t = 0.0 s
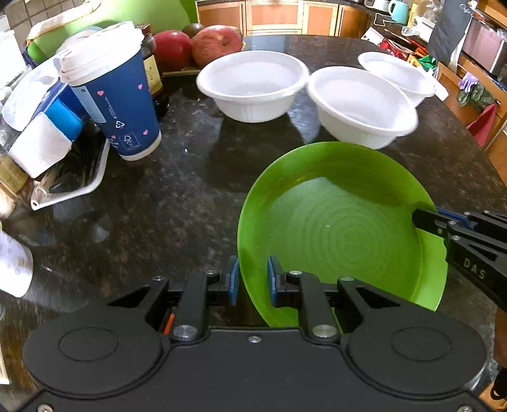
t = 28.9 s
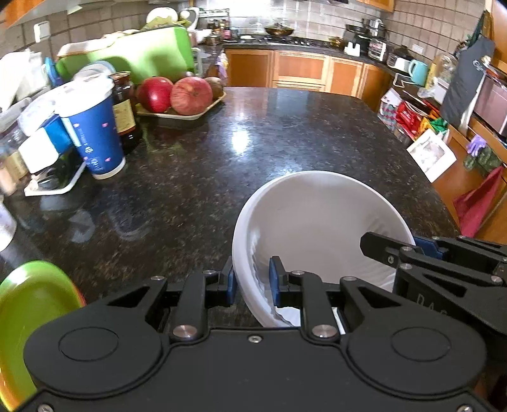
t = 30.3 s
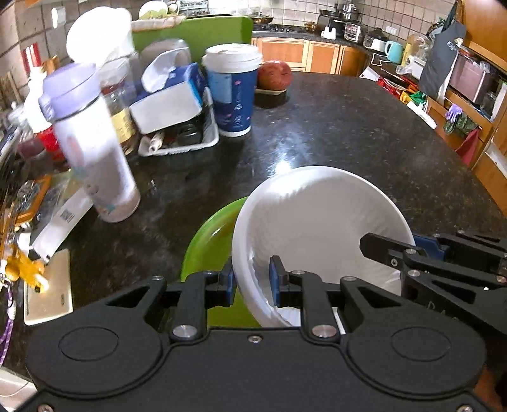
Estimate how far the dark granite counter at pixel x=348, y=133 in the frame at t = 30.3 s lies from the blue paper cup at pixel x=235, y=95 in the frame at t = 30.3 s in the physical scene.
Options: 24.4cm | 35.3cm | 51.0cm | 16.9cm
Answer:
24.4cm
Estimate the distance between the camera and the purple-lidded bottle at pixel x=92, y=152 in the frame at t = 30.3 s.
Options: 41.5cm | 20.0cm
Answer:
20.0cm
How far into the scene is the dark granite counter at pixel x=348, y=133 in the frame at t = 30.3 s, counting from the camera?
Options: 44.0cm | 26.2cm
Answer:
44.0cm
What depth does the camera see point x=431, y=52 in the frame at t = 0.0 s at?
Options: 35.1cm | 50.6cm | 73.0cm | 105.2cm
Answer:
105.2cm
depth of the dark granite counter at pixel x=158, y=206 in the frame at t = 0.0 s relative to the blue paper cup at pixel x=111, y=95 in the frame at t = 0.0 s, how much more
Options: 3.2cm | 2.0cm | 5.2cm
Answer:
5.2cm
